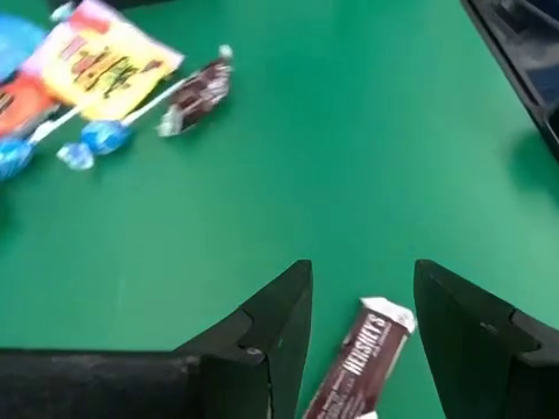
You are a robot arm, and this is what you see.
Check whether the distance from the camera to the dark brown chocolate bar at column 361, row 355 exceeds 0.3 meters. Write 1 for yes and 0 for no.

0

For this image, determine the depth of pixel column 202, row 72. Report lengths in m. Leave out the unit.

0.258

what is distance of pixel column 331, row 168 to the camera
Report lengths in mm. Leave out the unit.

246

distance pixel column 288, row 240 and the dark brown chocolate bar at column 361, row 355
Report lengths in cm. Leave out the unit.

7.5

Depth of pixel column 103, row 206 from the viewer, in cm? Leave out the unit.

22.8

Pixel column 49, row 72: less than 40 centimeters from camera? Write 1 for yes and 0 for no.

1

